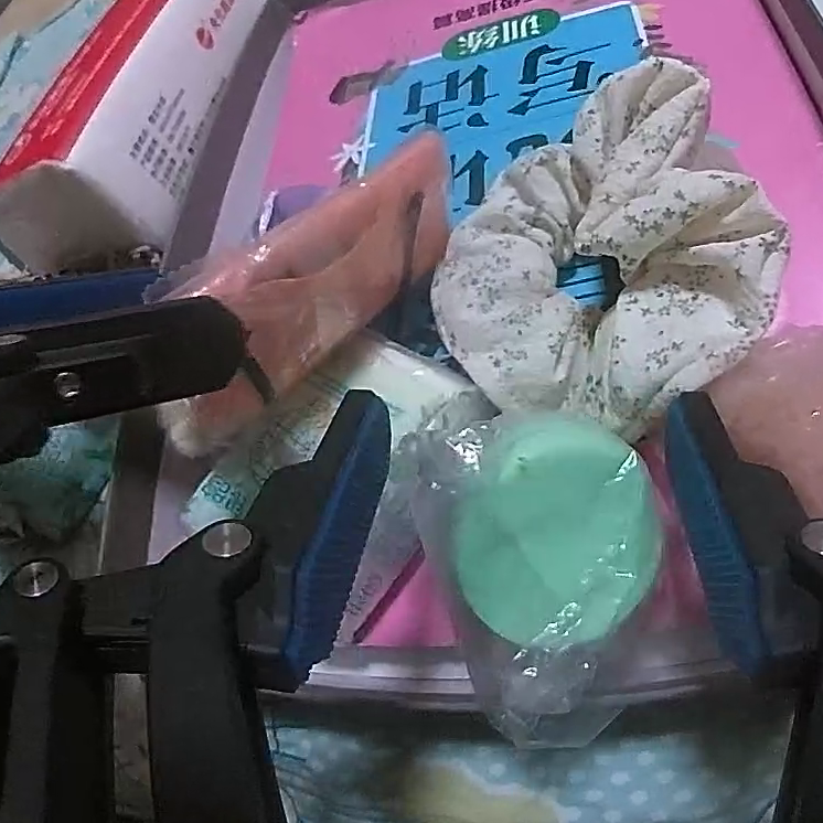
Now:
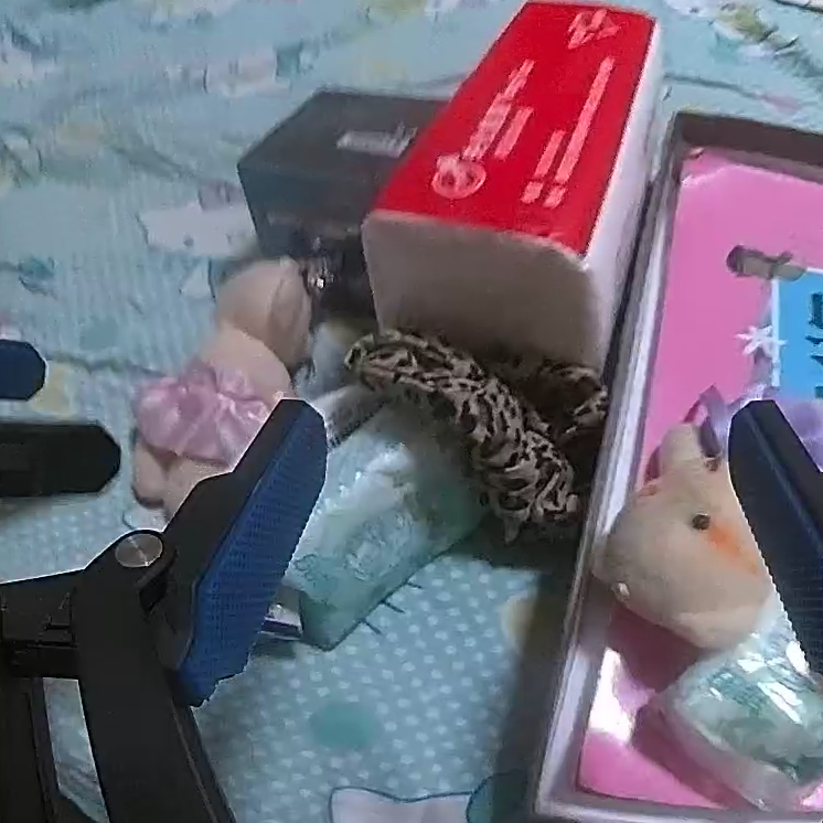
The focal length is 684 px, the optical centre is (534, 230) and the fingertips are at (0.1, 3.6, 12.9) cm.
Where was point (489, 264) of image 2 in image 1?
[37, 199]
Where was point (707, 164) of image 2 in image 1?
[312, 20]
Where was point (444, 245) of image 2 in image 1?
[12, 201]
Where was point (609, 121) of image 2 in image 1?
[132, 38]
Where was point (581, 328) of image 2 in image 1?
[109, 213]
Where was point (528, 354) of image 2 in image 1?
[106, 251]
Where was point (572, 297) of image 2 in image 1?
[84, 193]
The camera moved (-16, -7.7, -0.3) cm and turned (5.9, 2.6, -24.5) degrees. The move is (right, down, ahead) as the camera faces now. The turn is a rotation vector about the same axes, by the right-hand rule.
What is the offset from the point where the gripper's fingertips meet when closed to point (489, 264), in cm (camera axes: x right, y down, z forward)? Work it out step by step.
Same point in image 1: (37, 199)
Lens distortion: too large to triangulate
Depth ≈ 19.8 cm
Right of the camera = (x − centre x) × depth ÷ focal length = (489 − 534) × 19.8 ÷ 684 = -1.3 cm
Down from the camera = (y − centre y) × depth ÷ focal length = (264 − 230) × 19.8 ÷ 684 = 1.0 cm
From the fingertips = (right, down, depth) − fingertips = (-1.3, 1.0, 19.8) − (0.1, 3.6, 12.9) = (-1.4, -2.6, 6.9) cm
Between the fingers? no
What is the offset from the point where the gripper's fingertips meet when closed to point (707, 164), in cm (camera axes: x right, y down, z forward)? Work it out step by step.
Same point in image 1: (312, 20)
Lens distortion: significant, but it mostly cancels in the depth
Without the rotation = (312, 20) rotated by (-5.9, -2.6, 24.5) degrees = (377, 14)
Parallax in x = 377 − 707 = -330 px
Pixels from centre = 377 − 534 = -157 px
Depth = (focal length × move right − pixels from centre × move ahead) ÷ parallax = (684 × (-16) − (-157) × (-0.3)) ÷ (-330) = (-10944 − 47.1) ÷ (-330) = -10991.1 ÷ (-330) = 33.3 cm
Right of the camera ≈ 8.7 cm
Down from the camera ≈ -3.2 cm
From the fingertips = (right, down, depth) − fingertips = (8.7, -3.2, 33.3) − (0.1, 3.6, 12.9) = (8.6, -6.8, 20.4) cm
Between the fingers? no
